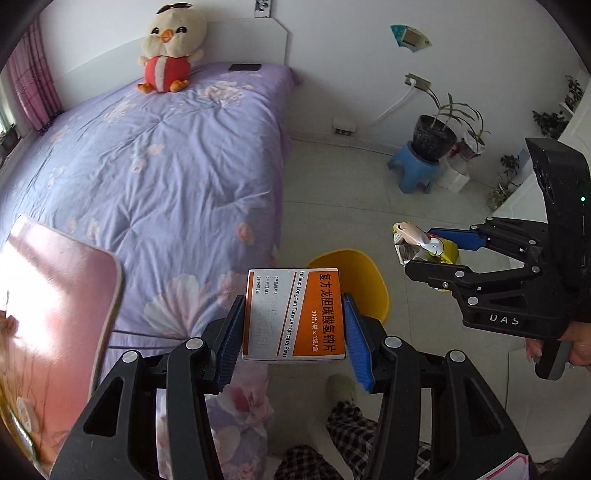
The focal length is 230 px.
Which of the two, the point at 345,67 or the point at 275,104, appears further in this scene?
the point at 345,67

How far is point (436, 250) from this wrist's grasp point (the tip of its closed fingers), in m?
0.11

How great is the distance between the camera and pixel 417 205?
47.32 inches

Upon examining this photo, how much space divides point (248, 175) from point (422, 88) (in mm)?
1189

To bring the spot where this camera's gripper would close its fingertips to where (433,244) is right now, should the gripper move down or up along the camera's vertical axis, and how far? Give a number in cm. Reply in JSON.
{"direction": "up", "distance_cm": 3.3}

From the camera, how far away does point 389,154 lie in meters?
1.41

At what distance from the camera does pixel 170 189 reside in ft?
1.60

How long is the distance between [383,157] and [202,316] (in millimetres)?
1464

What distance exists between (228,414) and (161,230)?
391 millimetres

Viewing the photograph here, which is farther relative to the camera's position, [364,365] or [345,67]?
[345,67]

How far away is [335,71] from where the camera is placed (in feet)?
3.08

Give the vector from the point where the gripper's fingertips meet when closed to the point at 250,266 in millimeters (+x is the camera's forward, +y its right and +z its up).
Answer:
(293, -83, -9)

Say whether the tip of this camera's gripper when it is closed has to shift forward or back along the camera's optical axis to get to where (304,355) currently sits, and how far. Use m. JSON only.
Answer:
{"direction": "back", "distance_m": 0.035}

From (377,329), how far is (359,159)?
1.43 metres

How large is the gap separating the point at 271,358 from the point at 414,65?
4.659 feet

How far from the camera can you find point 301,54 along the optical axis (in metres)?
0.86

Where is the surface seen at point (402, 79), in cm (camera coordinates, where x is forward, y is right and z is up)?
(91.6, 60.3, 91.4)

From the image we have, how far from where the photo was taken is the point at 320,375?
74.2cm

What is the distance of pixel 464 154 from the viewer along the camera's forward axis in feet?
3.59

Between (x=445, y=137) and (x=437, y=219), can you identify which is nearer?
(x=445, y=137)

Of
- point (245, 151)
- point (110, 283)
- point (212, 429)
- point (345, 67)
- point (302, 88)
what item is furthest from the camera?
point (302, 88)

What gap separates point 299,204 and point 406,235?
962 millimetres

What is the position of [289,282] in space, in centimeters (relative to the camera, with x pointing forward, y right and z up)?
(11.8, -0.3, -2.1)

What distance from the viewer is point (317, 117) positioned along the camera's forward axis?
1215mm

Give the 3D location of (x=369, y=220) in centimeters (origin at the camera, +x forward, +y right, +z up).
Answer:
(110.5, 37.9, 11.2)

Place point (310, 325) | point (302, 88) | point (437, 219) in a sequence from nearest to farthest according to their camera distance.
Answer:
point (310, 325) → point (302, 88) → point (437, 219)

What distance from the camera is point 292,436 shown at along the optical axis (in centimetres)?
60.9
